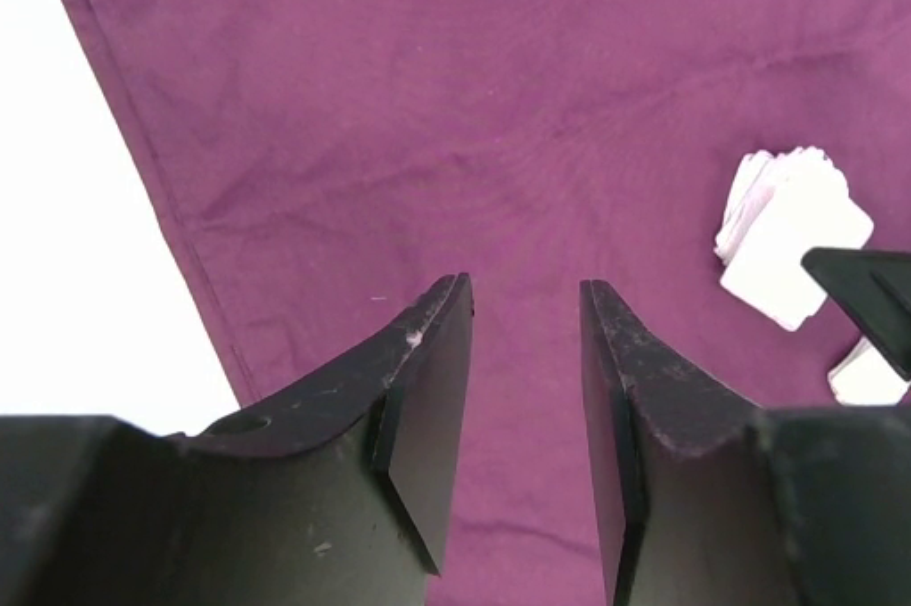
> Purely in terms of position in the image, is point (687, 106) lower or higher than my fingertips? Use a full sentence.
Point (687, 106) is higher in the image.
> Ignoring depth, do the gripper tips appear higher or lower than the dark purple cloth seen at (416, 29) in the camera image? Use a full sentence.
The gripper tips are lower in the camera image.
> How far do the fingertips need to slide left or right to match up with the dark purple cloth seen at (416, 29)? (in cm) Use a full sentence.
To be in line with the dark purple cloth seen at (416, 29), the fingertips should slide 5.6cm left.
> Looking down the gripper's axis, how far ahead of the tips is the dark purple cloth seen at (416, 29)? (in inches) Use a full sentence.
For the fingertips to be even with the dark purple cloth seen at (416, 29), the arm must advance 7.4in.
